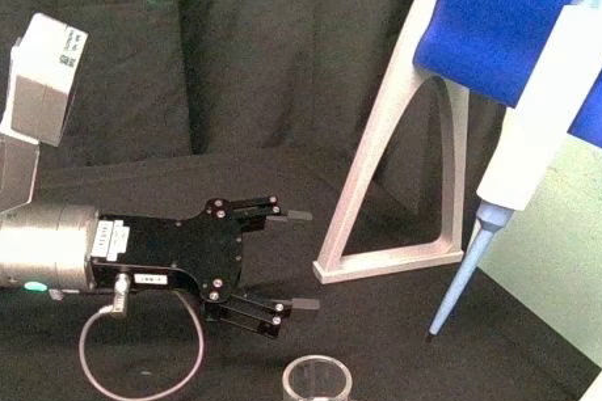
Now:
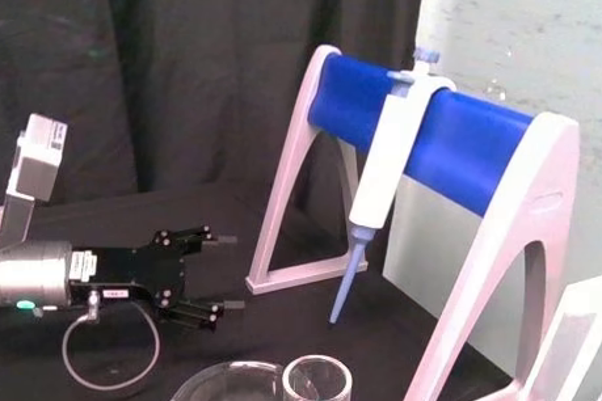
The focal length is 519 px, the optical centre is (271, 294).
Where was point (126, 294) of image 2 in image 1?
[164, 280]
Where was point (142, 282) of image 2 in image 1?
[185, 266]
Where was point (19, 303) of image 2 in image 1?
[26, 284]
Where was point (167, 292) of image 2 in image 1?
[217, 282]
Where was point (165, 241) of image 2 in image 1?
[220, 213]
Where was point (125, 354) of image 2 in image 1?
[161, 351]
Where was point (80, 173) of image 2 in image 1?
[126, 129]
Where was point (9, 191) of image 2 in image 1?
[3, 130]
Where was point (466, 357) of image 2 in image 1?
hidden
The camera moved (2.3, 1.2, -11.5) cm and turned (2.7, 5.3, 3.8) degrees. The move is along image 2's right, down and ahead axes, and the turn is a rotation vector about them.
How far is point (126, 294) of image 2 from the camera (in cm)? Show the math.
Match in image 1: (164, 280)
Lens distortion: small
Corrected for the turn = (164, 280) rotated by (-2.7, -5.3, -3.8) degrees = (113, 313)
Parallax in y = 313 - 294 = 19 px
Pixels from centre = 313 - 294 = 19 px
Depth = (focal length * move down - pixels from centre * move ahead) / parallax = (519 * 1.2 - 19 * (-11.5)) / 19 = (622.8 - (-218.5)) / 19 = 841.3 / 19 = 44.3 cm
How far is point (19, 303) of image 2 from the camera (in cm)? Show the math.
Match in image 1: (26, 284)
Lens distortion: small
Corrected for the turn = (26, 284) rotated by (-2.7, -5.3, -3.8) degrees = (-35, 327)
Parallax in x = -35 - 19 = -54 px
Pixels from centre = -35 - 271 = -306 px
Depth = (focal length * move right - pixels from centre * move ahead) / parallax = (519 * 2.3 - (-306) * (-11.5)) / (-54) = (1193.7 - 3519) / (-54) = -2325.3 / (-54) = 43.1 cm
